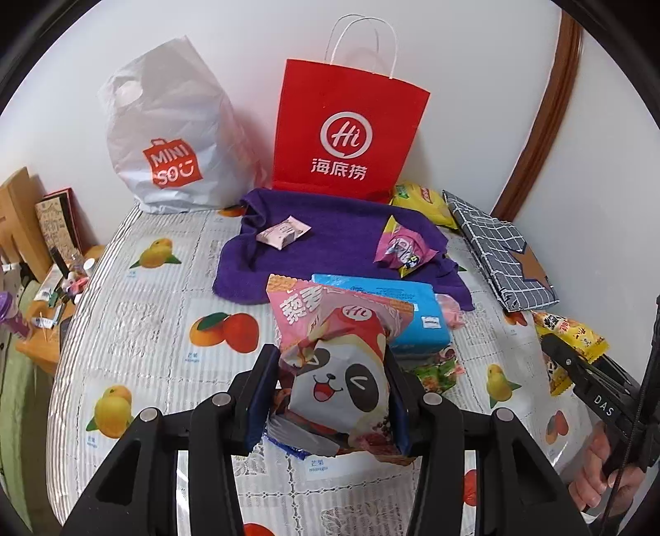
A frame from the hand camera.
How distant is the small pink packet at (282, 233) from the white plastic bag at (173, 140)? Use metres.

0.225 metres

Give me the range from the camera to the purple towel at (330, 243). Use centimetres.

39.9 centimetres

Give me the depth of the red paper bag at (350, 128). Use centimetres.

34.7 centimetres

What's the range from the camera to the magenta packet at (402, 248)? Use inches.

13.6 inches

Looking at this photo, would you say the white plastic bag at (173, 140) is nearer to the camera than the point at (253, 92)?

Yes

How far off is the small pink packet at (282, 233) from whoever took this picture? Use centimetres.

36.5 centimetres

